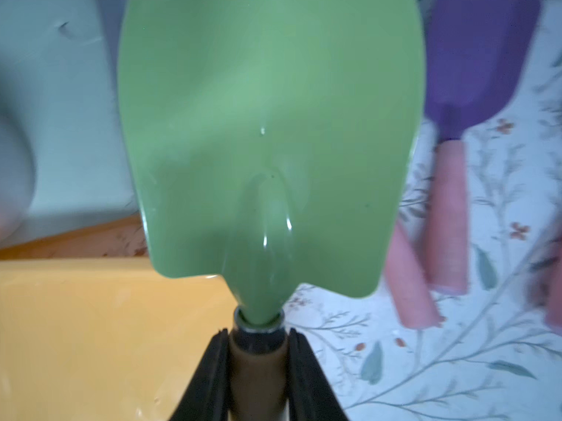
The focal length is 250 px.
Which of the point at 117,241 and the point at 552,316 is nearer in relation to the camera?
the point at 552,316

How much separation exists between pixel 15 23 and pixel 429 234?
34.6cm

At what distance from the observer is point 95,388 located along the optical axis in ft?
0.684

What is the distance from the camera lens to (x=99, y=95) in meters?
0.169

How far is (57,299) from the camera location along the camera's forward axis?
0.209 m

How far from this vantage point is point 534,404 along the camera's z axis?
0.206 metres

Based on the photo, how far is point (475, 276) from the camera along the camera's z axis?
0.678 ft

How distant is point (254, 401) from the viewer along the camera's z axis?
65 mm

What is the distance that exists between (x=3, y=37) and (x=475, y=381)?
1.440 ft

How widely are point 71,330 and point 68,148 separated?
5.96 inches

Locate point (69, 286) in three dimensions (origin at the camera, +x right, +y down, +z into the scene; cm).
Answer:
(-19.0, 6.3, 20.9)

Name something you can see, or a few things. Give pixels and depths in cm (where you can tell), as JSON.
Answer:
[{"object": "green shovel", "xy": [271, 142]}, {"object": "table", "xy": [501, 321], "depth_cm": 20.7}]

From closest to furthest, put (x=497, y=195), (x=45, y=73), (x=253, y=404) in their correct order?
(x=253, y=404) → (x=45, y=73) → (x=497, y=195)

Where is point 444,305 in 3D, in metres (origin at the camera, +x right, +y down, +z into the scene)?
(0.127, 0.069, 0.207)

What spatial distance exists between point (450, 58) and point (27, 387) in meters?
0.440

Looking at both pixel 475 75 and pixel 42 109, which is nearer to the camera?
pixel 42 109

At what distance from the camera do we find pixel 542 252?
20.5 cm

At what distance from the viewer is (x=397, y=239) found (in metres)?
0.186
